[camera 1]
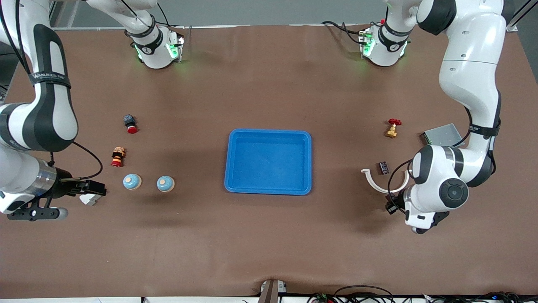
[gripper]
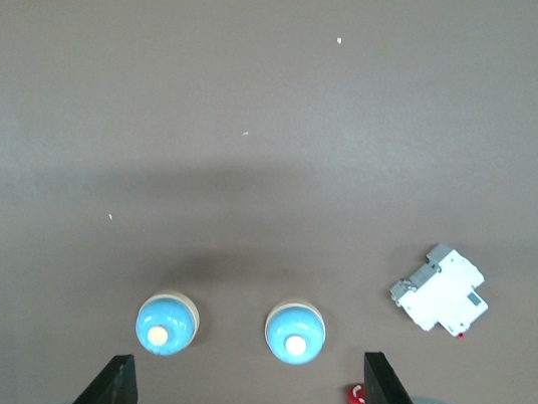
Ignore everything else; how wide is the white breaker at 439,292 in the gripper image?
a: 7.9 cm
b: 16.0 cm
a: 7.9 cm
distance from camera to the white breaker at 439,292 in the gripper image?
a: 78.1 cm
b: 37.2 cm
b: 37.2 cm
